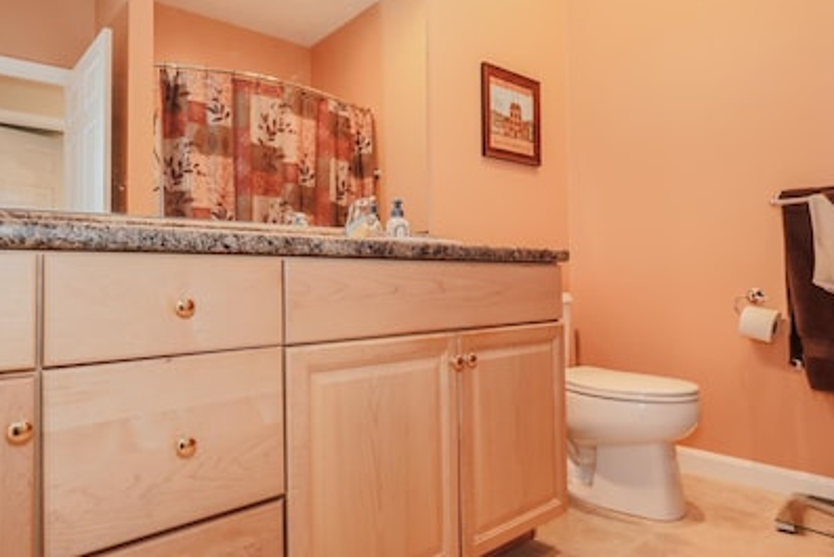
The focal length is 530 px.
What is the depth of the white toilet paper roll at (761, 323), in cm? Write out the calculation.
Endpoints: (738, 319), (777, 327)
Physical span ≈ 13.8 cm
Apparent span = √((777 - 738)² + (327 - 319)²) = 40 px
Depth = focal length × physical span / apparent span = 530 × 13.8 / 40 = 182.8 cm
